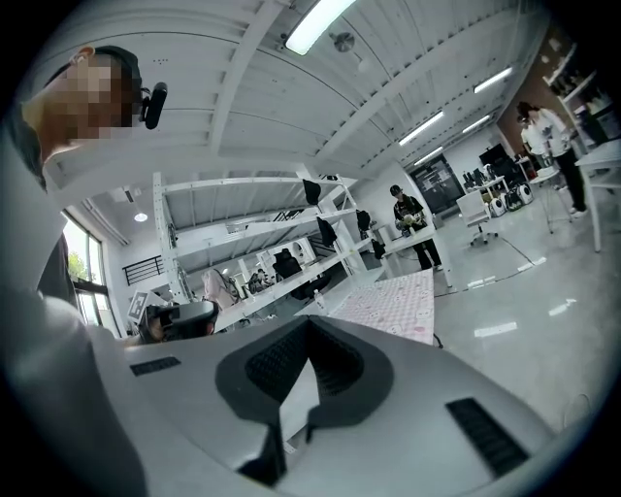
<question>Is the tablecloth out past 1 foot from the camera? (yes/no)
Answer n/a if you can't see it.</question>
<answer>yes</answer>
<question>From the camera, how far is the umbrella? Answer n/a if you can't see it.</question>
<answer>n/a</answer>
